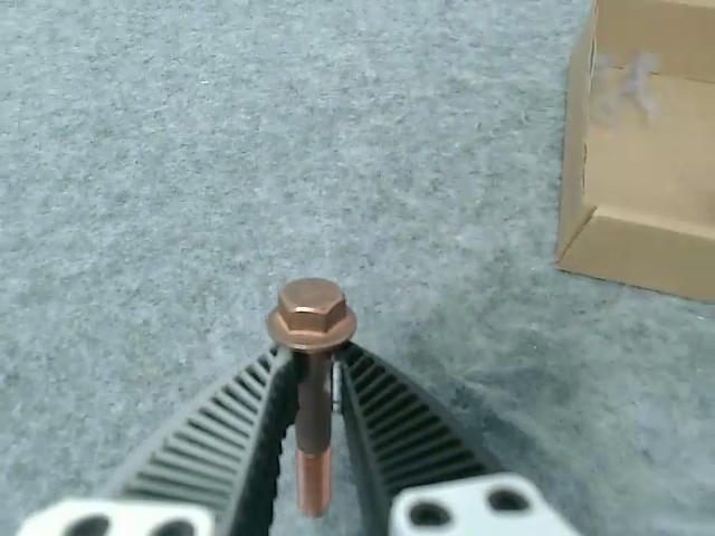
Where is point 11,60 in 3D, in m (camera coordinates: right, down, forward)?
(-0.214, -0.131, 0.311)

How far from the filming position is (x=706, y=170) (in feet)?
0.82

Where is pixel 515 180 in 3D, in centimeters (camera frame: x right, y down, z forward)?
(7.9, -4.6, 25.3)

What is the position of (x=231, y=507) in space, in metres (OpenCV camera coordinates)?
(-0.018, 0.034, 0.073)

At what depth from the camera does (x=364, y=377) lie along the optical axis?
10.4 cm

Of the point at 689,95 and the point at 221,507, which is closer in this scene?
the point at 221,507

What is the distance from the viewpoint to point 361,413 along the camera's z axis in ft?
0.31

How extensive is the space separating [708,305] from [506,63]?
0.17 meters

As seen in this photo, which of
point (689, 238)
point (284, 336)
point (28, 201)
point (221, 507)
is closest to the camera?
point (221, 507)

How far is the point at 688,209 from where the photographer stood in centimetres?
23.8

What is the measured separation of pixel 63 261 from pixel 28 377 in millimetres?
56

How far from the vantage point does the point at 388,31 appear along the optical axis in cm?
31.2

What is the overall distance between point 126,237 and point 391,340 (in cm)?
13.5

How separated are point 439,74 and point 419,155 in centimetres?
6.4

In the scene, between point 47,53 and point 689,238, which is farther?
point 47,53

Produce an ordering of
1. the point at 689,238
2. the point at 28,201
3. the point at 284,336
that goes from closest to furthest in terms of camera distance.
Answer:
the point at 284,336 < the point at 689,238 < the point at 28,201

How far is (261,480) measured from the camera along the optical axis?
0.285 feet

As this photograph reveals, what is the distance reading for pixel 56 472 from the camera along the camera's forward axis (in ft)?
0.62

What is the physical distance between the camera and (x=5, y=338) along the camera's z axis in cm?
21.9

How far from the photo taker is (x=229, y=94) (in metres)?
0.29

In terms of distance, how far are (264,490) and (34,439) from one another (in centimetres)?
15.5
